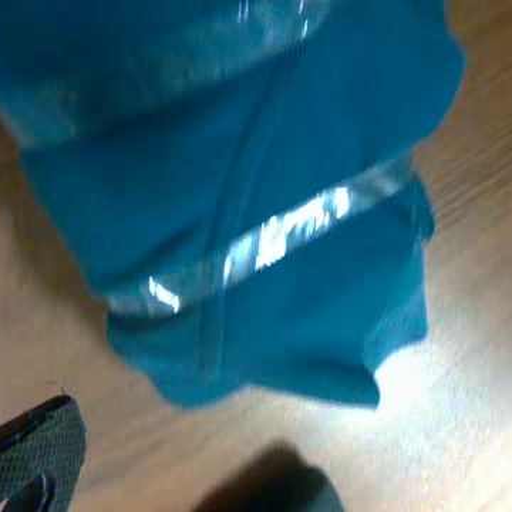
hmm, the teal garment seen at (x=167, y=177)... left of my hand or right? left
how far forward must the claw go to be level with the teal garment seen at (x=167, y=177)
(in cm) roughly 4.6 cm
